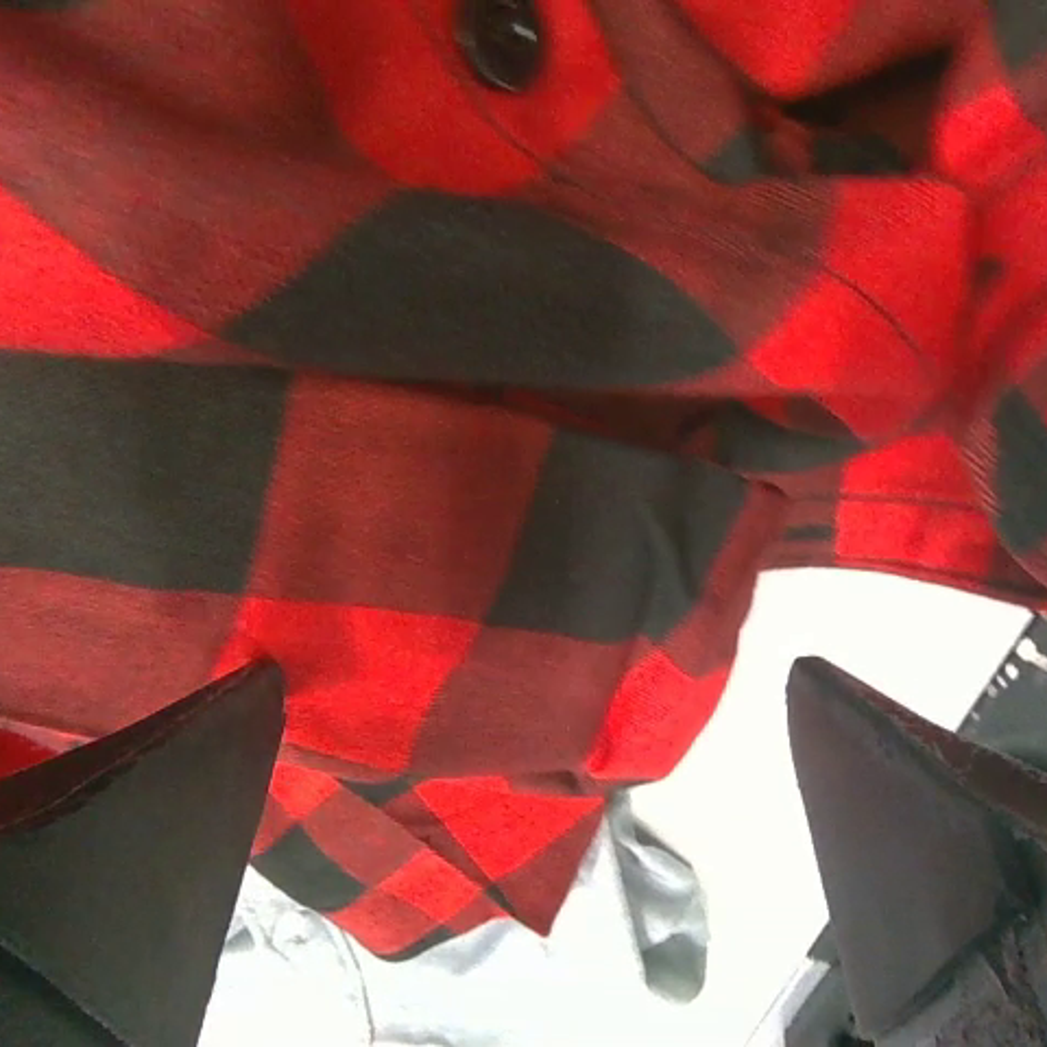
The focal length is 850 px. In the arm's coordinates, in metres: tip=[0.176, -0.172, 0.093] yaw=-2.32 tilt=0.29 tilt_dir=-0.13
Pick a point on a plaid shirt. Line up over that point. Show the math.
Plaid shirt: pixel (585, 380)
Going straight down, the gripper lands at: (538, 658)
Offset right in the picture ≈ 0.012 m
Offset up in the picture ≈ 0.064 m
Picture right, in the arm's axes = (cos(yaw), sin(yaw)) = (cos(-2.32), sin(-2.32)) = (-0.681, -0.732)
Picture up, in the arm's axes = (-sin(yaw), cos(yaw)) = (0.732, -0.681)
Move = offset right * picture right + offset up * picture up = 0.012 * (-0.681, -0.732) + 0.064 * (0.732, -0.681) = (0.039, -0.052) m
Target = tip + move = (0.176, -0.172) + (0.039, -0.052) = (0.215, -0.224) m
Distance to move = sqrt(0.039^2 + (-0.052)^2) = 0.065 m
Lined up to begin with (within 0.02 m)? 0.065 >= 0.02, so no
